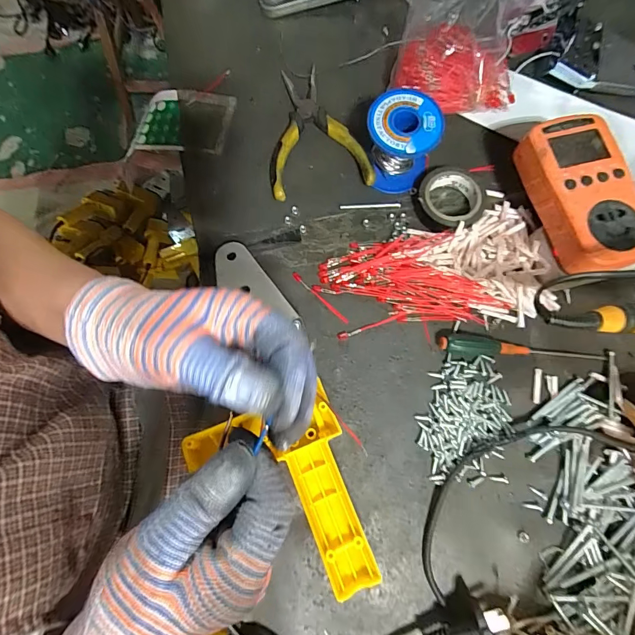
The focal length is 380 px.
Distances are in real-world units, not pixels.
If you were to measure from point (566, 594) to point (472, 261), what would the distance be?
271 mm

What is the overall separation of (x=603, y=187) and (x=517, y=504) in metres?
0.26

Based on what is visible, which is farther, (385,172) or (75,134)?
(75,134)

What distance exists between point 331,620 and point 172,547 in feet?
0.64

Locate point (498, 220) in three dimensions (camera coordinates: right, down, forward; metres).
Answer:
(0.169, -0.090, 0.355)

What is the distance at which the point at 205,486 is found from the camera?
0.17 m

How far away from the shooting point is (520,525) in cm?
30.4

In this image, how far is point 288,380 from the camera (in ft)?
0.61

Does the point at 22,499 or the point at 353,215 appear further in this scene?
the point at 353,215

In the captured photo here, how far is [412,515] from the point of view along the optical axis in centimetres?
30.3

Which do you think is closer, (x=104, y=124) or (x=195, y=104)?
(x=195, y=104)

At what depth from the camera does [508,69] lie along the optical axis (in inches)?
15.87

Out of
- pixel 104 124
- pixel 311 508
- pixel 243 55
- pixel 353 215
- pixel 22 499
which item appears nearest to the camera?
pixel 22 499

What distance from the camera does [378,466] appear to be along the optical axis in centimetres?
31.2

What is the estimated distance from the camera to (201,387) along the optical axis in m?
0.18

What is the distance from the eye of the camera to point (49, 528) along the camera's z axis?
20.7cm

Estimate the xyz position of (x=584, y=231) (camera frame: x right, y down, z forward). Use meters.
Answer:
(0.203, -0.065, 0.290)

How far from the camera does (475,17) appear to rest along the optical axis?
1.168 ft

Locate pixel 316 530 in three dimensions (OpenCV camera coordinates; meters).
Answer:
(-0.001, 0.151, 0.270)

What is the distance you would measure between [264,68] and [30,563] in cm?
44.6

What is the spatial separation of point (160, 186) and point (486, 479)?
121.8 centimetres

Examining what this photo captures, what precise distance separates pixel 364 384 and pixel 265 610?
187mm

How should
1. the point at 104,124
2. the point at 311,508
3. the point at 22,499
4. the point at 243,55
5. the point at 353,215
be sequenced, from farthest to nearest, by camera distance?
the point at 104,124 > the point at 243,55 > the point at 353,215 > the point at 311,508 > the point at 22,499
